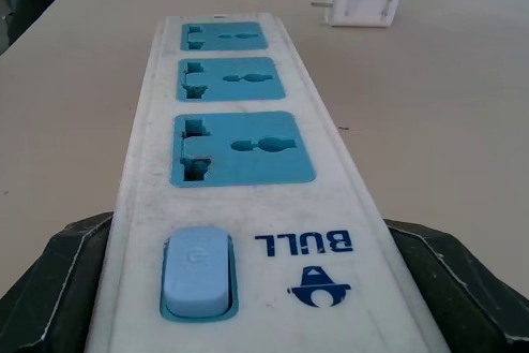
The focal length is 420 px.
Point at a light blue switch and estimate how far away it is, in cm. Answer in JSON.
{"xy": [196, 287], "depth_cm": 6.5}
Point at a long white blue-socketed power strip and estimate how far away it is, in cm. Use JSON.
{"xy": [258, 289], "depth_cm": 6.9}
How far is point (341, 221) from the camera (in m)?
0.080
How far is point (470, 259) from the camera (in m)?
0.068
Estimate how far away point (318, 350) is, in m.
0.061
